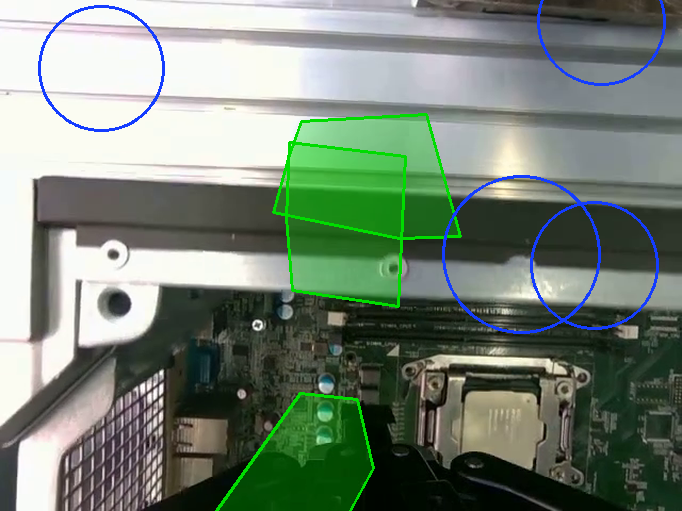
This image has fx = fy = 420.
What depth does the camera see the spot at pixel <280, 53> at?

I'd estimate 24.3 centimetres.

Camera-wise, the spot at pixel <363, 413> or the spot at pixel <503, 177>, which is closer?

The spot at pixel <363, 413> is closest.

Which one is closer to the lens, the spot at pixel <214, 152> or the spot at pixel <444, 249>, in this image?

The spot at pixel <444, 249>.

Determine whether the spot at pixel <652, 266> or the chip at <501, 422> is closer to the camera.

The spot at pixel <652, 266> sits closer.

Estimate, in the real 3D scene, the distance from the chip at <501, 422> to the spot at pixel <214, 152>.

Best guess: 21.6 centimetres.

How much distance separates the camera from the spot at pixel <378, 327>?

22.7 centimetres, roughly.

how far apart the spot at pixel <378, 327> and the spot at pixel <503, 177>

11.8 centimetres or so.

